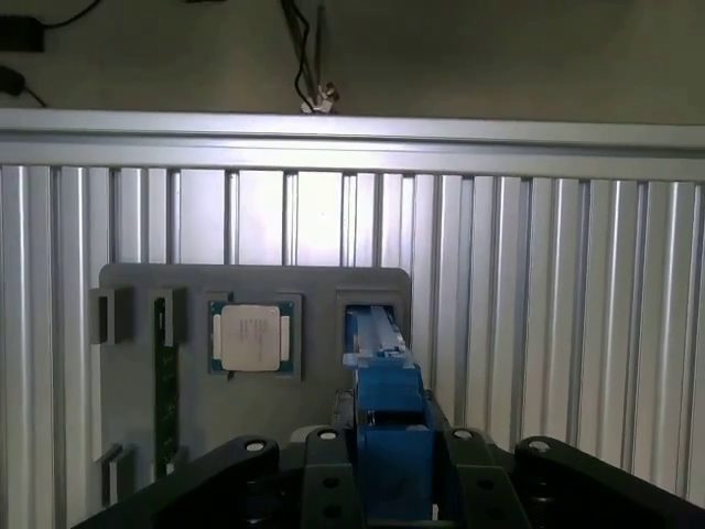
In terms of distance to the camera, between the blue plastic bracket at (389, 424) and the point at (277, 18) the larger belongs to the point at (277, 18).
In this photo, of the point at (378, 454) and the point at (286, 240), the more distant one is the point at (286, 240).
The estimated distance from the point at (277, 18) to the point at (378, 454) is 120 cm.
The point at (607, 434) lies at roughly 30 cm from the camera.
